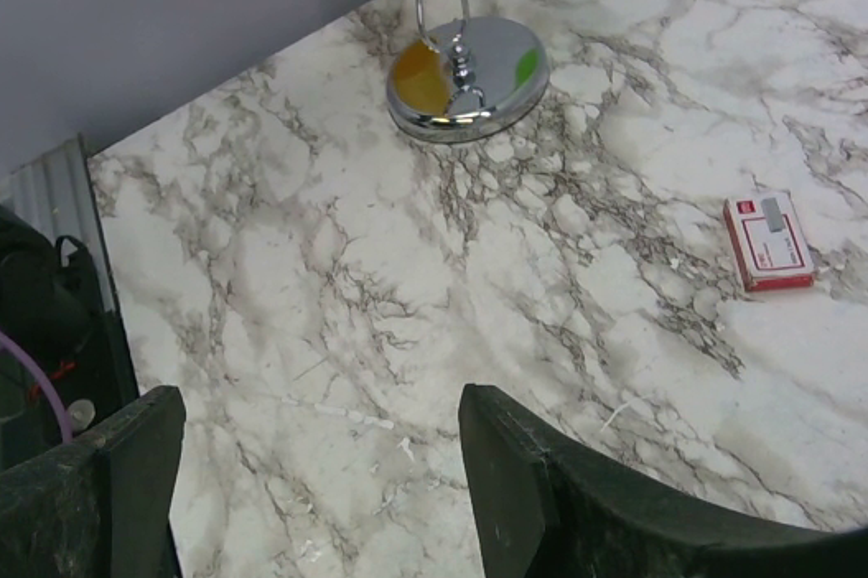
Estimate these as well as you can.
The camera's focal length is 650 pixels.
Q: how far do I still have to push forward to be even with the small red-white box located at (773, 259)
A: 200mm ahead.
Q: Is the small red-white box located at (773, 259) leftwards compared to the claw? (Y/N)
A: N.
